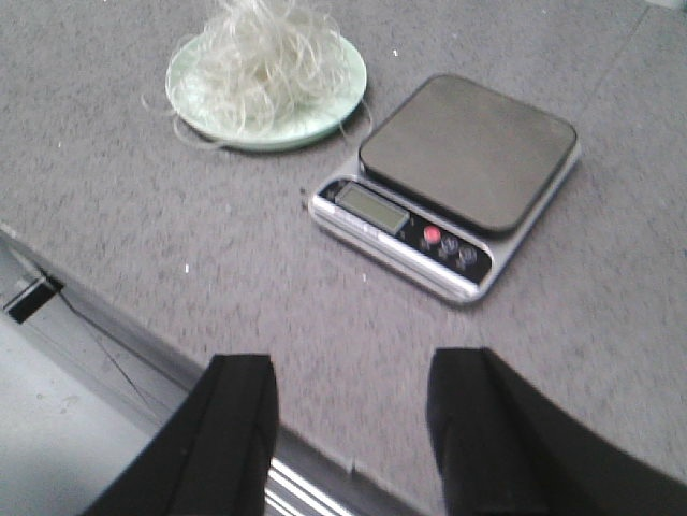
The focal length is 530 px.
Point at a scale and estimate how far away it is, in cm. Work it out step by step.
Pixel: (440, 196)
Edges: (378, 129), (528, 231)
Apparent span = sqrt((528 - 378)**2 + (231 - 129)**2) = 181 px
Real span ~ 14.0 cm
Depth = focal length * real span / apparent span = 530 * 14.0 / 181 = 41.0 cm
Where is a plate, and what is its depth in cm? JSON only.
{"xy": [311, 124], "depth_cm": 46.2}
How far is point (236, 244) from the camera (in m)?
0.400
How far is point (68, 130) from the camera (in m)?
0.469
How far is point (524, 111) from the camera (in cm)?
44.1
